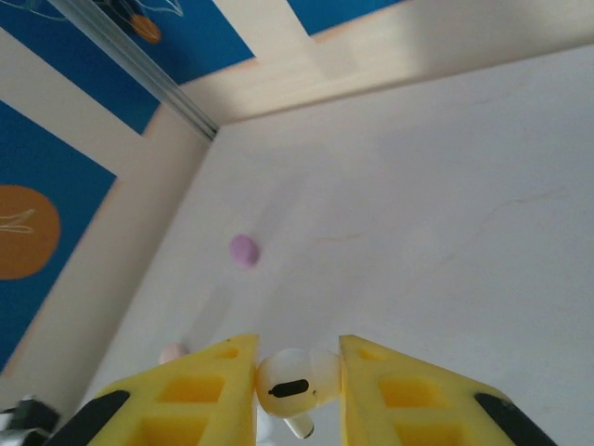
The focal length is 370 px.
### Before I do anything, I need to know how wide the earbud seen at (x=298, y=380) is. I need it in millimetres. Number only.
17

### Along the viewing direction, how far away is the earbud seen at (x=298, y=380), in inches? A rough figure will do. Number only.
3

